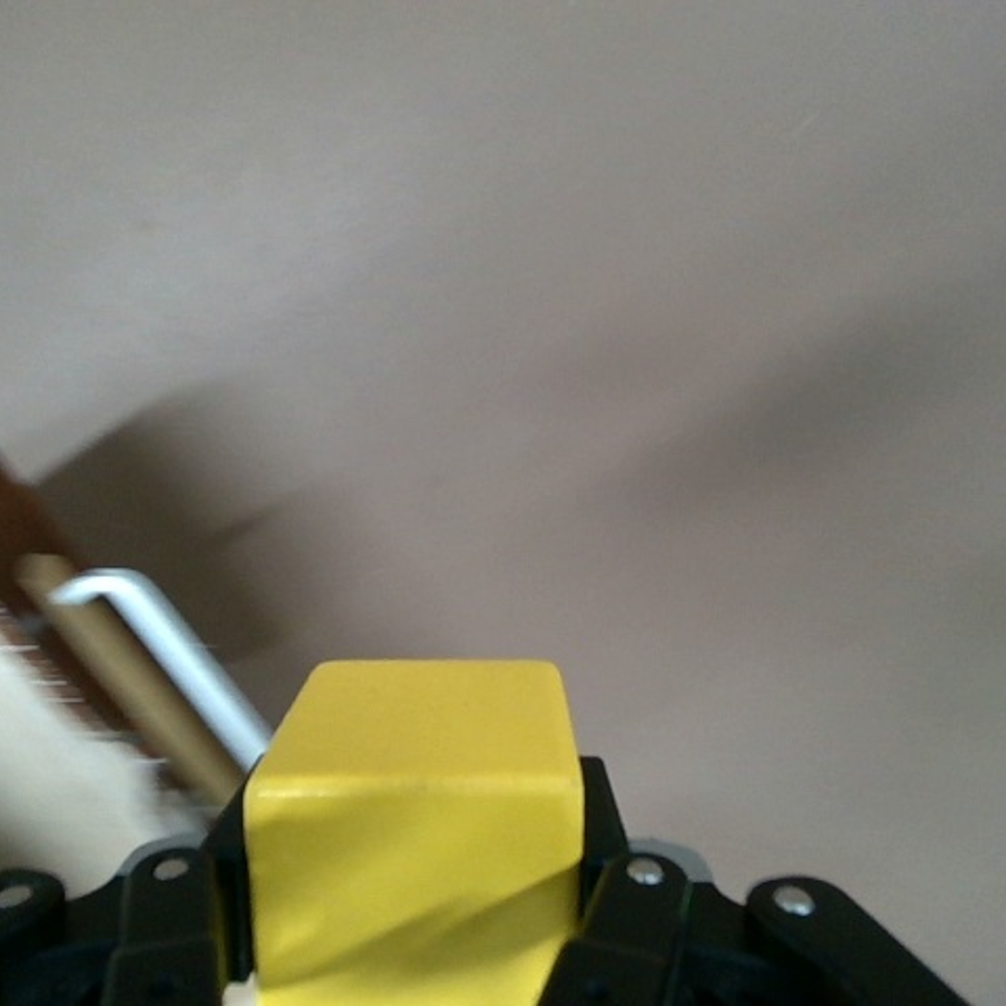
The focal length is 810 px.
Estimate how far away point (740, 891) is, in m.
0.615
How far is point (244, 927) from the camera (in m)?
0.126
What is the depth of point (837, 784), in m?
0.587
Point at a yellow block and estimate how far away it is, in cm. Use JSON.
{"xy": [411, 812], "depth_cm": 11.7}
